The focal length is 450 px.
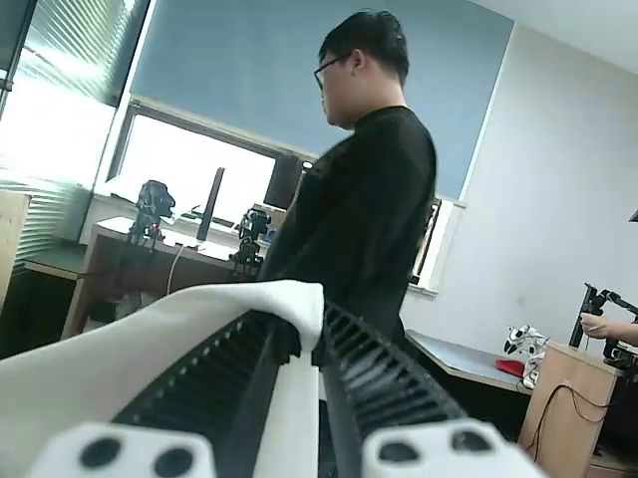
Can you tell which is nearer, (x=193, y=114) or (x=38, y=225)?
(x=38, y=225)

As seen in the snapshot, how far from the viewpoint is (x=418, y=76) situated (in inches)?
87.25

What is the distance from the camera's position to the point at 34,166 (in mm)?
1585

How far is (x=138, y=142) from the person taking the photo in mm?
2133

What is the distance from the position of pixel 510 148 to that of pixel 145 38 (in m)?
1.847

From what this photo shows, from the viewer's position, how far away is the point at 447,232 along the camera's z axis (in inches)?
91.30

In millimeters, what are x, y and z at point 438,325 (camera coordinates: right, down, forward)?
(569, 449, 2349)

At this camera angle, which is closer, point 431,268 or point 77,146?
point 77,146

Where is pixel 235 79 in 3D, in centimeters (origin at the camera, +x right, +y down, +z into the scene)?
(-43.2, -74.2, 208.5)

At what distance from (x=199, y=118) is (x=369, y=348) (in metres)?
2.133

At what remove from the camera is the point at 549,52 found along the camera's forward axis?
2.346 meters

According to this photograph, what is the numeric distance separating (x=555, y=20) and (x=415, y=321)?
1662 mm

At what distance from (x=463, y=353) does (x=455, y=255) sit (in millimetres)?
492

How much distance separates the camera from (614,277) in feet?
8.168

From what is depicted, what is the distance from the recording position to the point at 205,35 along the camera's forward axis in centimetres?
205.0

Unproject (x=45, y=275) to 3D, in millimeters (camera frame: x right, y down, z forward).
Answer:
(-1103, 140, 1754)

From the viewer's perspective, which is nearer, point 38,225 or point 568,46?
point 38,225

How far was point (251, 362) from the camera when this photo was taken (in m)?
0.106

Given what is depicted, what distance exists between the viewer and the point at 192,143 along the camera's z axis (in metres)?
2.178

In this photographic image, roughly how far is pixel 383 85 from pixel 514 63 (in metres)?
1.800

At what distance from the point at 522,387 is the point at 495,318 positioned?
0.505 meters
